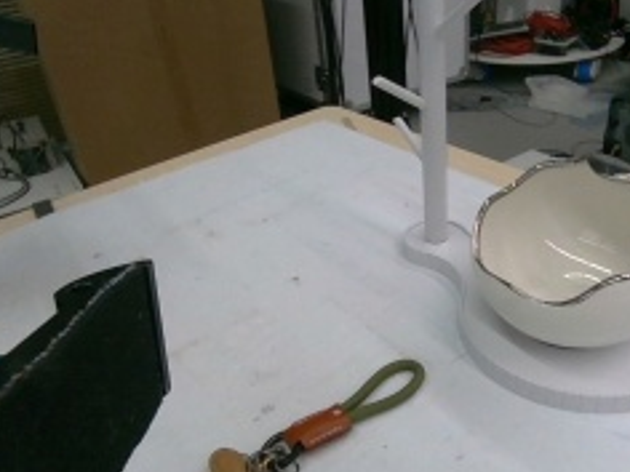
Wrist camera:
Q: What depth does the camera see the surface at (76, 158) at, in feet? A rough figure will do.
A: 7 feet
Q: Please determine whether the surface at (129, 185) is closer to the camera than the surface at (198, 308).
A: No
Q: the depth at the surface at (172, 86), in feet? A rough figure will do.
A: 7 feet
